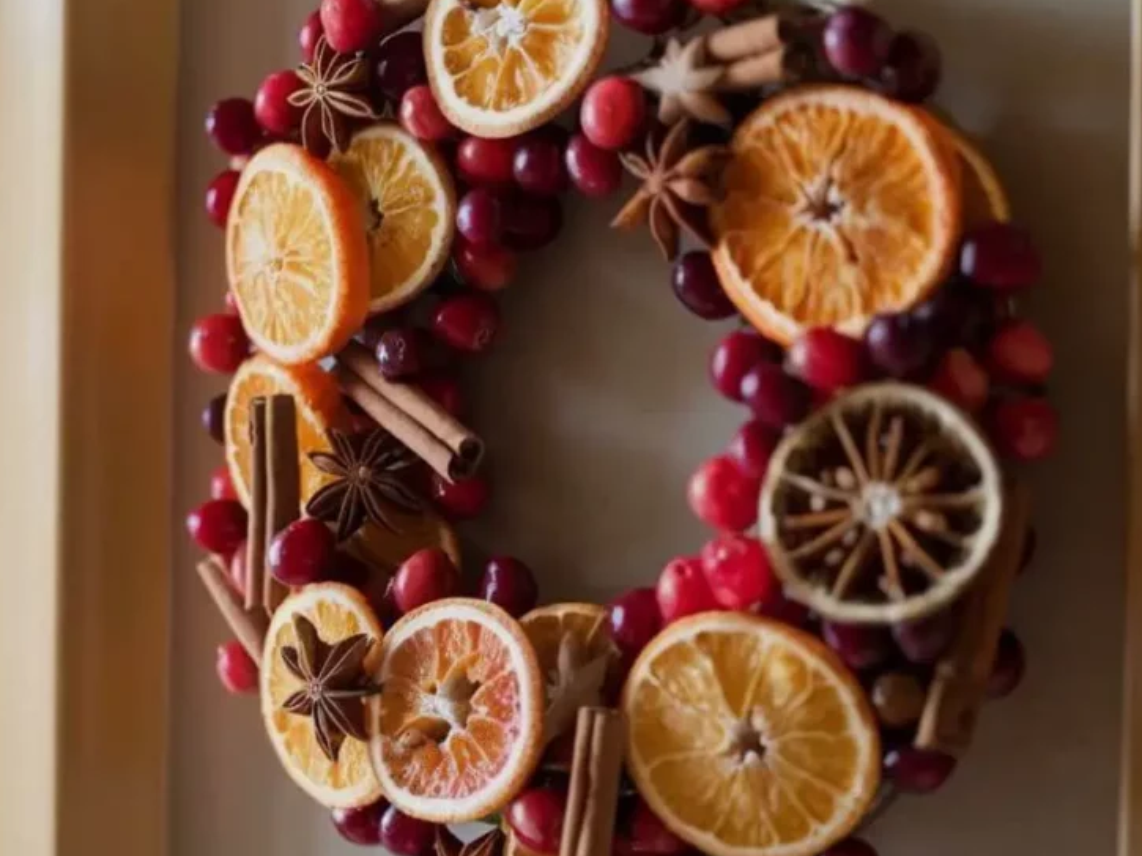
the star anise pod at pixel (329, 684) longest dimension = 0.038 metres
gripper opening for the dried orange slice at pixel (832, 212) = 0.065 metres
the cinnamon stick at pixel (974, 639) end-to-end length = 0.065 metres
